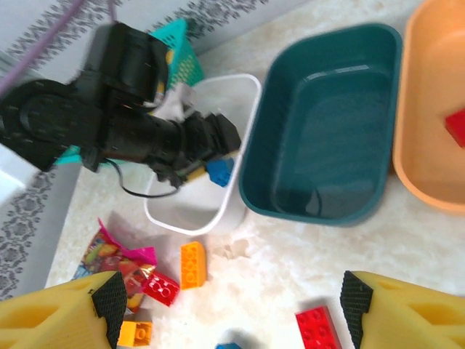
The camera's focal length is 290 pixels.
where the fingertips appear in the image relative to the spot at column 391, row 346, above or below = above
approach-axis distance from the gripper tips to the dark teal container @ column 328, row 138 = 29.3 centimetres
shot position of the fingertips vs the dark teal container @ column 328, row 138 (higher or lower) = lower
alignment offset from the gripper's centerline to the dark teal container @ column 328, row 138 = right by 12.7 centimetres, down by 4.5 centimetres
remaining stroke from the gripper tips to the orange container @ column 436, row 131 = 22.6 centimetres
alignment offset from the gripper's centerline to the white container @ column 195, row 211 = left by 5.8 centimetres, down by 17.7 centimetres
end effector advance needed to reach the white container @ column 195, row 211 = 32.3 centimetres
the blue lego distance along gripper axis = 31.3 centimetres
